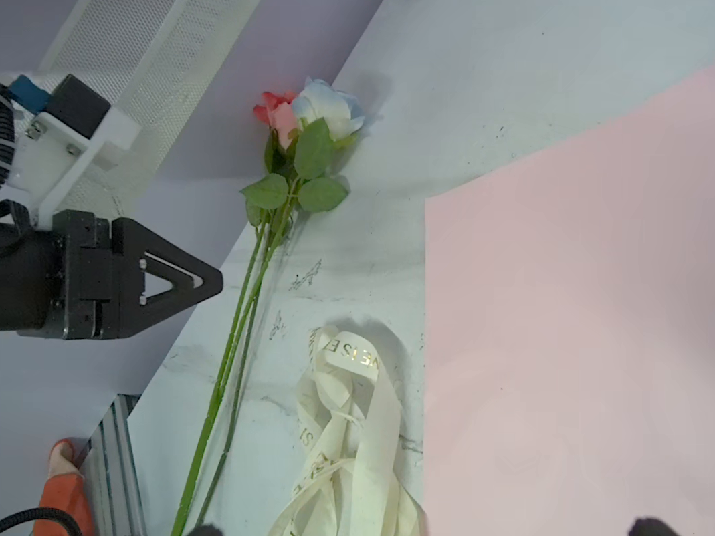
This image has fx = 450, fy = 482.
- estimated depth of the surface at (643,269): 0.226 metres.
- the surface at (305,17)-the surface at (451,95) closer to camera: The surface at (451,95).
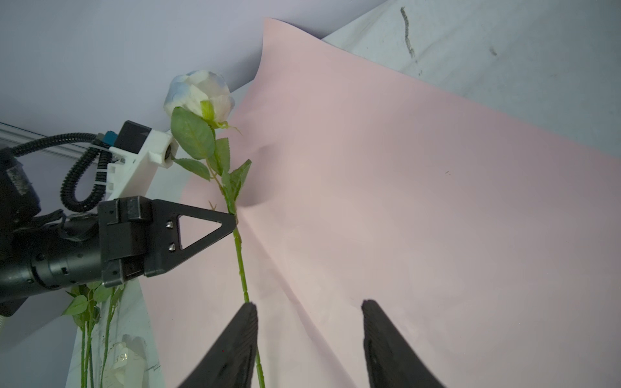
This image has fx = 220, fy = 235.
- estimated depth of the surface at (206,326): 0.313 metres.
- the surface at (329,148)-the surface at (413,345) closer to camera: The surface at (413,345).
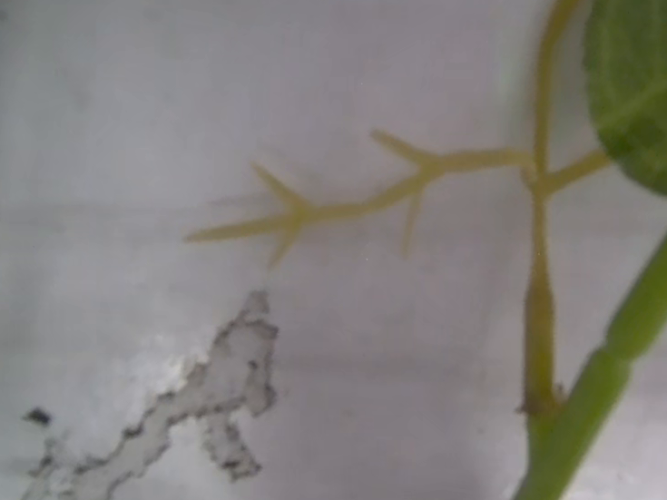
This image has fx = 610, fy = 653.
- estimated depth of the surface at (67,337): 0.082 metres.
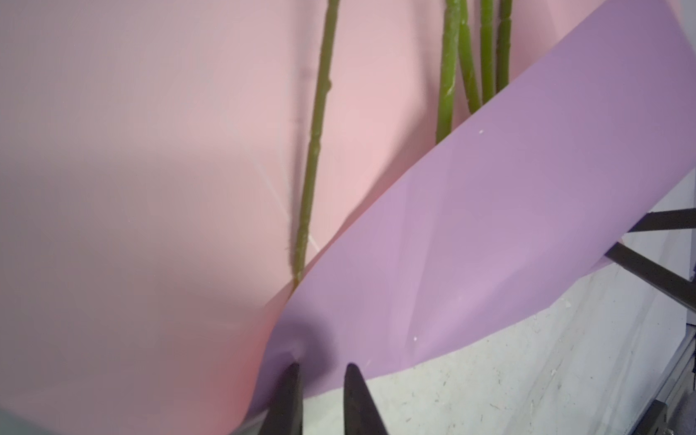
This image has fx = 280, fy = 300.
- estimated depth of the surface at (395,306): 0.116 metres.
